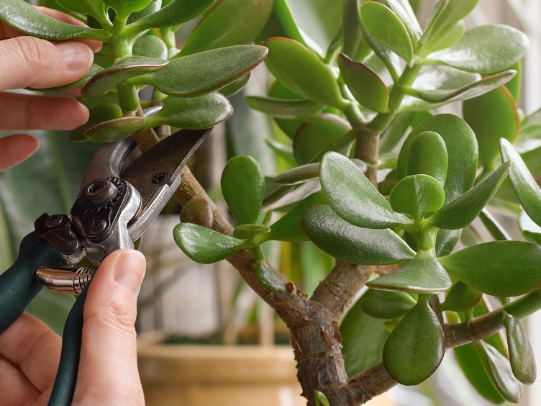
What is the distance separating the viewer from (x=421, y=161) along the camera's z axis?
14.5 inches

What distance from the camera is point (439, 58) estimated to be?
0.42 meters

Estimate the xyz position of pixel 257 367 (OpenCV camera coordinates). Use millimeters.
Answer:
(-16, 200, 856)

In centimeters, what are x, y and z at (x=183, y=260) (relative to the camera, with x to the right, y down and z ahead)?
(-17, 11, 137)

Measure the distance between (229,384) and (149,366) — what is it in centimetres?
11

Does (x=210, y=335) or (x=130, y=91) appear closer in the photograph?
(x=130, y=91)

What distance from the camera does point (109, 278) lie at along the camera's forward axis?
37cm

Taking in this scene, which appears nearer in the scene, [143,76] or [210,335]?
[143,76]

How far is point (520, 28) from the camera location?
1115 millimetres

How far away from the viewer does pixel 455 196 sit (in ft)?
1.28

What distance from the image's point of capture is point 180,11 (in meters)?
0.38

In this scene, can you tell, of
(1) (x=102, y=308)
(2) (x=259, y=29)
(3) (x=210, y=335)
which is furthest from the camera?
(3) (x=210, y=335)

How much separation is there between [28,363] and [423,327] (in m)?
0.28

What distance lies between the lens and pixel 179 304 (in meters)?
1.71

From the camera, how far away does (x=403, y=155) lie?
1.28 feet

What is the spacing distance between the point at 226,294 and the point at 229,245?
33.1 inches

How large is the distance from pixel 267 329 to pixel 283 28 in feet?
2.32

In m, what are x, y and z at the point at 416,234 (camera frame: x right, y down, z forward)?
(0.08, 0.02, 0.37)

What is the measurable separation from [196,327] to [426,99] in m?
1.37

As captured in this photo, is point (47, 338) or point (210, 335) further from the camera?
point (210, 335)

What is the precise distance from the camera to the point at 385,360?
37 cm

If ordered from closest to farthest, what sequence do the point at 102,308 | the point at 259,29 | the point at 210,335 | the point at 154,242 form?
the point at 102,308
the point at 259,29
the point at 210,335
the point at 154,242

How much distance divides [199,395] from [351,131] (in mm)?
535
